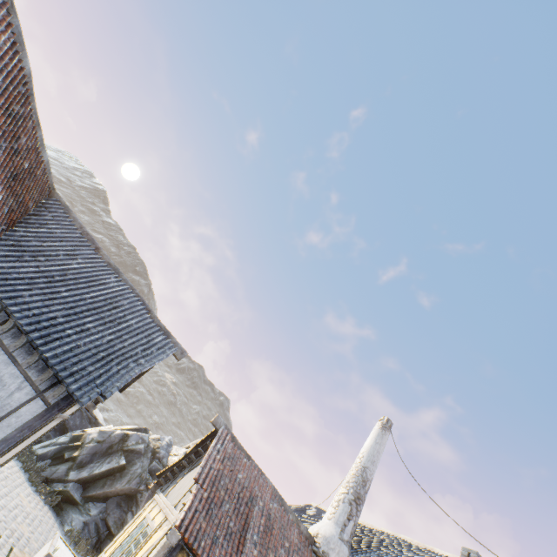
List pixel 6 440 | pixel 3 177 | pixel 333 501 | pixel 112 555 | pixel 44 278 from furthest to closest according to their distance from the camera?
pixel 333 501 > pixel 112 555 > pixel 44 278 > pixel 3 177 > pixel 6 440

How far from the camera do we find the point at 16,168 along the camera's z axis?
24.3 ft

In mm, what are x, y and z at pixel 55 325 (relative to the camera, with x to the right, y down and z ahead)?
(-5602, 1190, 6988)

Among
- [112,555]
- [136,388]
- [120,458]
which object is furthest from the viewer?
[136,388]

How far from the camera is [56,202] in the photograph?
32.9ft

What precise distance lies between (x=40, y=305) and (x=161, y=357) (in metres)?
3.57

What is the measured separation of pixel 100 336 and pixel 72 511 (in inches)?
403

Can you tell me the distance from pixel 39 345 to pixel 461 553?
14827 millimetres

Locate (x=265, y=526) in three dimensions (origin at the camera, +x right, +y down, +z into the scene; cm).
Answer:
(-42, 815, 916)

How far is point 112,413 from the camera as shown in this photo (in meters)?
47.0

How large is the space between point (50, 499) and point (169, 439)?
6401mm

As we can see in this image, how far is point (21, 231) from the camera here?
318 inches

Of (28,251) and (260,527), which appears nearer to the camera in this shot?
(28,251)

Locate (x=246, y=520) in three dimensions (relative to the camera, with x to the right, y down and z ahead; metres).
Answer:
(-1.00, 7.58, 8.74)

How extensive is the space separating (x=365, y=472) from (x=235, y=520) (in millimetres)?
6606

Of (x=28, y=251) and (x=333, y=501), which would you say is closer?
(x=28, y=251)

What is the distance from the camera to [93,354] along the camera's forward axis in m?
7.28

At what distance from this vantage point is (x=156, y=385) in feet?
258

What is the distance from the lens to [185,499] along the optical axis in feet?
27.2

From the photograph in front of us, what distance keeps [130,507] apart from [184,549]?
8.67m

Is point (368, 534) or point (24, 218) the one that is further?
point (368, 534)

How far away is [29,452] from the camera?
13.5m

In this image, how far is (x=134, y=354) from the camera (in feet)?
27.5
